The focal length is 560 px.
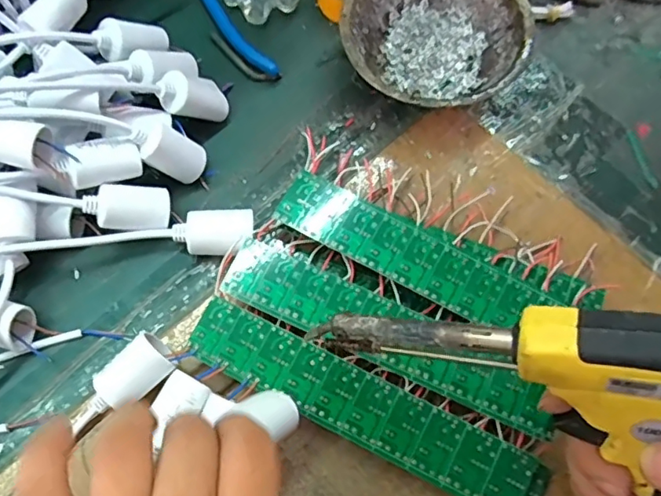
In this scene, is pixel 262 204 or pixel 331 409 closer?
pixel 331 409

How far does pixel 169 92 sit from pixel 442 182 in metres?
0.194

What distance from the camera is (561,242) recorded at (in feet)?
1.271

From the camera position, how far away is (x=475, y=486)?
12.01 inches

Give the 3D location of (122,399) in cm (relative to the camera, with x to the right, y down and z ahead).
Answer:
(-12.0, 8.8, 30.8)

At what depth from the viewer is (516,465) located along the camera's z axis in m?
0.309

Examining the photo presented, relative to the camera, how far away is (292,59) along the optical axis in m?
0.438

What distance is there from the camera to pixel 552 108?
1.424 feet

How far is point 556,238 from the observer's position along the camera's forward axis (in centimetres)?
39.1

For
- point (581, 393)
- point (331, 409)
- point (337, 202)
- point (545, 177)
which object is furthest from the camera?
point (545, 177)

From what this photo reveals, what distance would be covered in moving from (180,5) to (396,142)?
0.204m

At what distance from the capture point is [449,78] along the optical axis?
42.9 cm

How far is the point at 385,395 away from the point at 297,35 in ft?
0.938

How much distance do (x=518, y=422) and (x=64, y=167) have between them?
306 mm

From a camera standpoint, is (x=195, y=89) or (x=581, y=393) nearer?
(x=581, y=393)

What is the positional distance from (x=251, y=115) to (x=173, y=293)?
14.6 cm

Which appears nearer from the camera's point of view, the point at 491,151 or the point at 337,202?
the point at 337,202

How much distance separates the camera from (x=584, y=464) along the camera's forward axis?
288mm

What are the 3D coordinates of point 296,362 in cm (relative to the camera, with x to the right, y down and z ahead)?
(-2.0, 6.7, 32.0)

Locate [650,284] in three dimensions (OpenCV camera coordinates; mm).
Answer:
(206, 25, 387)

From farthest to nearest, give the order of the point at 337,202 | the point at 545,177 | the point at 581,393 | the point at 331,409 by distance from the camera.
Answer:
the point at 545,177
the point at 337,202
the point at 331,409
the point at 581,393

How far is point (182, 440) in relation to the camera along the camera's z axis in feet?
0.639

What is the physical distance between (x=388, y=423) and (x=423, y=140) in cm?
20.3
